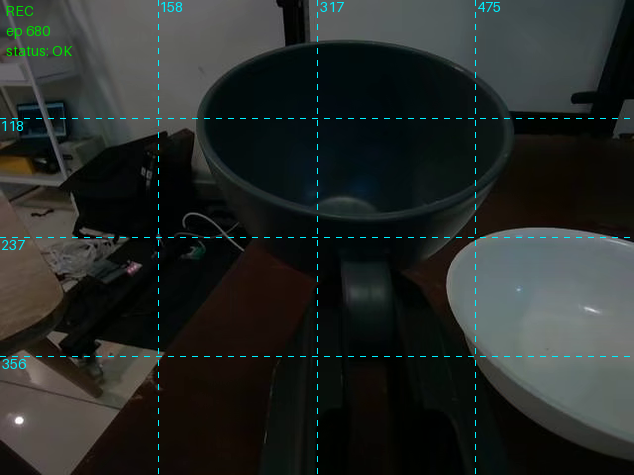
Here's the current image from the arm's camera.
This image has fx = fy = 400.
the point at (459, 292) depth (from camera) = 22.9 cm.
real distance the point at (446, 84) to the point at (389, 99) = 2.4 cm.
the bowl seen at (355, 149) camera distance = 16.8 cm.
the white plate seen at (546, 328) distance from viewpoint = 23.9 cm.
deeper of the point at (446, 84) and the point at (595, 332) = The point at (595, 332).
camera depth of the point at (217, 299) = 29.1 cm.
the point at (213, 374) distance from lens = 23.4 cm.
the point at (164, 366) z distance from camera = 24.0 cm.
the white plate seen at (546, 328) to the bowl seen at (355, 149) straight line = 16.7 cm.
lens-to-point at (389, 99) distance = 15.5 cm.
